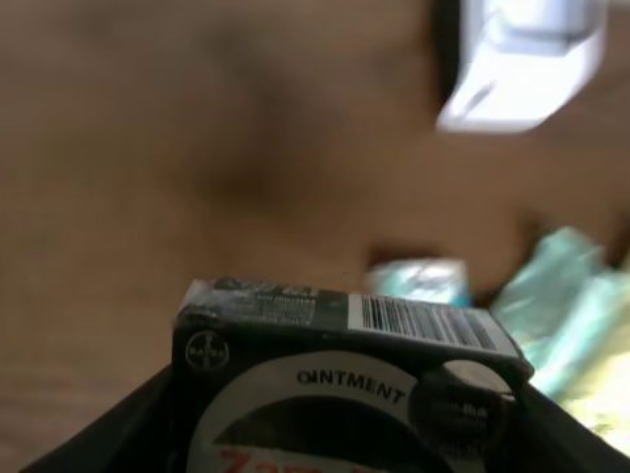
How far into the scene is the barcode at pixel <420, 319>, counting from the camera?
7.6 centimeters

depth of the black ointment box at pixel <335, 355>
7.0 centimeters

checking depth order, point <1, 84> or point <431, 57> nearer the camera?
point <1, 84>

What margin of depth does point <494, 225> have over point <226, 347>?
22.3 centimeters

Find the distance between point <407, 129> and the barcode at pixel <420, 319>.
24.3 centimeters

